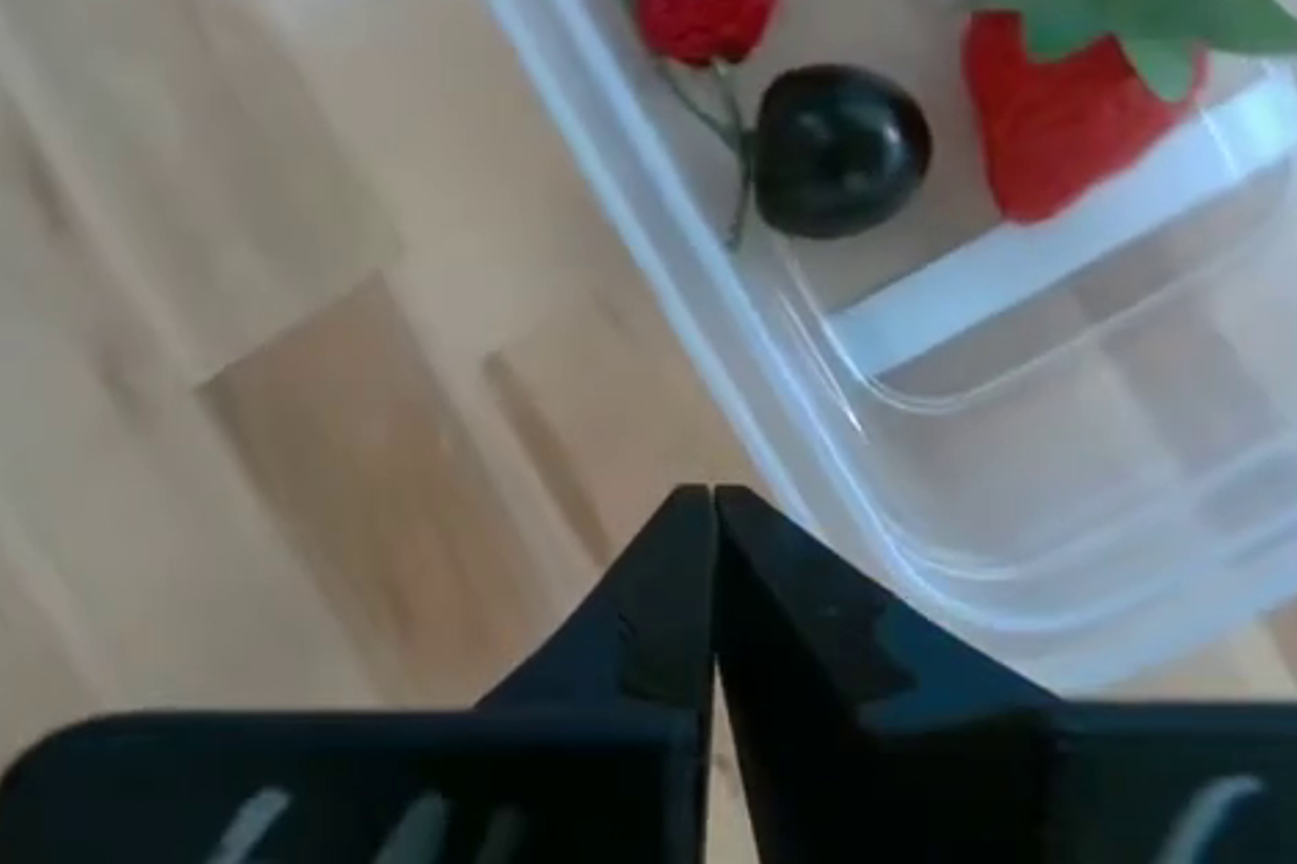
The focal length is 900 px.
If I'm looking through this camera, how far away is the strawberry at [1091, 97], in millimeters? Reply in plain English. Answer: Relative to the camera, the strawberry at [1091, 97] sits at a depth of 127 mm.
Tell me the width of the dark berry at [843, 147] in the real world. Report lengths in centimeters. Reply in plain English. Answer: The dark berry at [843, 147] measures 2.8 cm across.
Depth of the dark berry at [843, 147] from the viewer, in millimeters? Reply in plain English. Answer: The dark berry at [843, 147] appears at a camera distance of 132 mm.
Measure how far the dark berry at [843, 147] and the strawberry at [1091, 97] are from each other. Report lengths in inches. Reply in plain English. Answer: The distance of the dark berry at [843, 147] from the strawberry at [1091, 97] is about 1.4 in.
